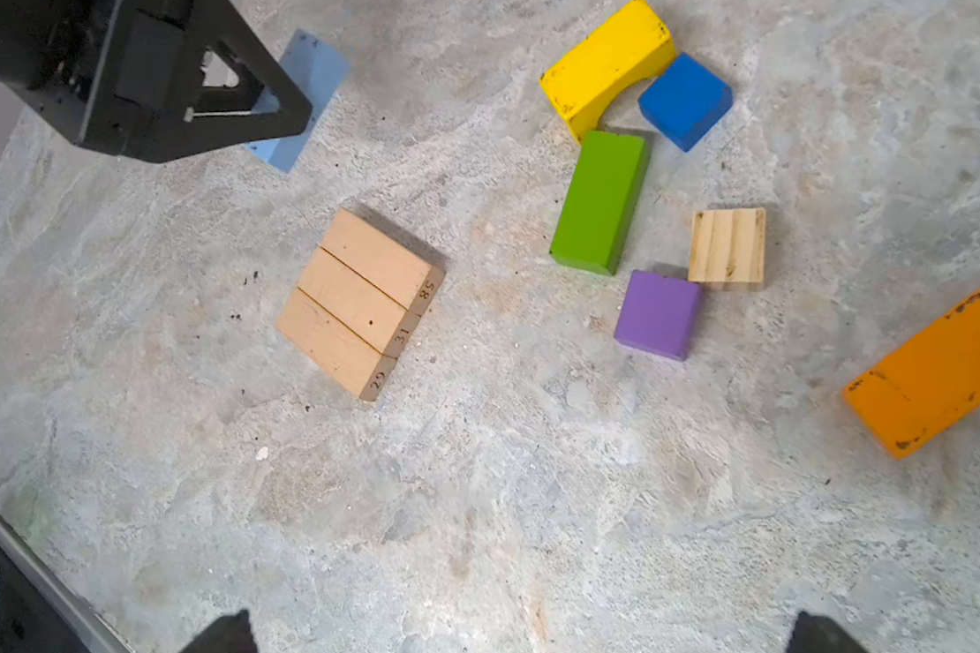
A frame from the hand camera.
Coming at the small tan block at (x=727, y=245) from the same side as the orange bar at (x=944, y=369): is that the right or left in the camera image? right
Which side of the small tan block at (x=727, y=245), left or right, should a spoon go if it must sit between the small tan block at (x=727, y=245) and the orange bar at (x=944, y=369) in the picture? right
